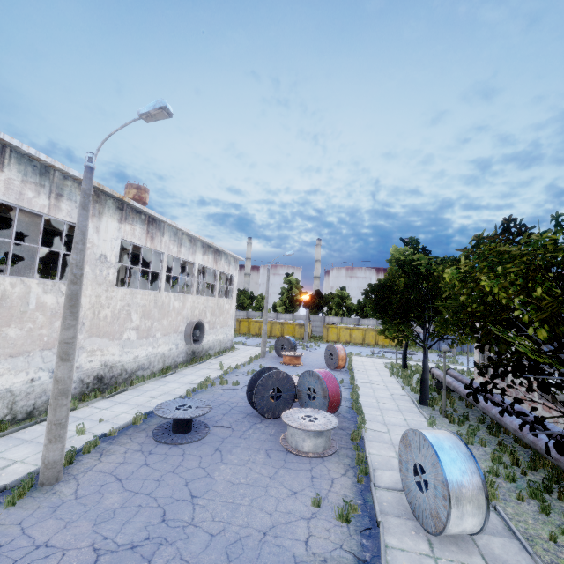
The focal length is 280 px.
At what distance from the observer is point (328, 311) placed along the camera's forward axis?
53188 mm

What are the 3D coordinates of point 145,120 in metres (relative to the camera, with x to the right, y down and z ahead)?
(-3.81, -4.52, 7.88)

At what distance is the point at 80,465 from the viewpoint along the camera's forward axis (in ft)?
26.7

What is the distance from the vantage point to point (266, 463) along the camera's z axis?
28.9ft

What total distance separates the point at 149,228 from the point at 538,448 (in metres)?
20.0

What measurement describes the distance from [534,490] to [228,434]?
9.45 meters

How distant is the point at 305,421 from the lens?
10.1m

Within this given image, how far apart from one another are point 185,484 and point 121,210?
1319cm

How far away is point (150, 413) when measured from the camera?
12.1 meters

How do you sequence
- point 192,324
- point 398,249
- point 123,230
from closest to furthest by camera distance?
point 123,230 → point 192,324 → point 398,249

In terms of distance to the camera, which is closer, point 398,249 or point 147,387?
point 147,387

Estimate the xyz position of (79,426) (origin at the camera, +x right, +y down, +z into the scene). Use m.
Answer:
(-7.60, 5.42, 10.60)

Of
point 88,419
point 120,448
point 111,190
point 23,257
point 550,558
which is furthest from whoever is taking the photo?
point 23,257

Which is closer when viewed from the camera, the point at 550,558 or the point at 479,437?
the point at 550,558

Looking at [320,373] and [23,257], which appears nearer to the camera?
[320,373]

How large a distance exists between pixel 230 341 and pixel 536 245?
28.8 m

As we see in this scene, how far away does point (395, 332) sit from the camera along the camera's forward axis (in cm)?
1535

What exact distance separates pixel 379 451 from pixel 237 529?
5.91m

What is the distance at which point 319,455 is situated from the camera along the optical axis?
9.47 metres

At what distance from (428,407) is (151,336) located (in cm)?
1663

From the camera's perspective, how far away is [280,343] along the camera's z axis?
27453mm

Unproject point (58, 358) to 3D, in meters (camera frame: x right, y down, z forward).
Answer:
(-5.94, 2.03, 7.50)

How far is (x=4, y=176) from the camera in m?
9.82
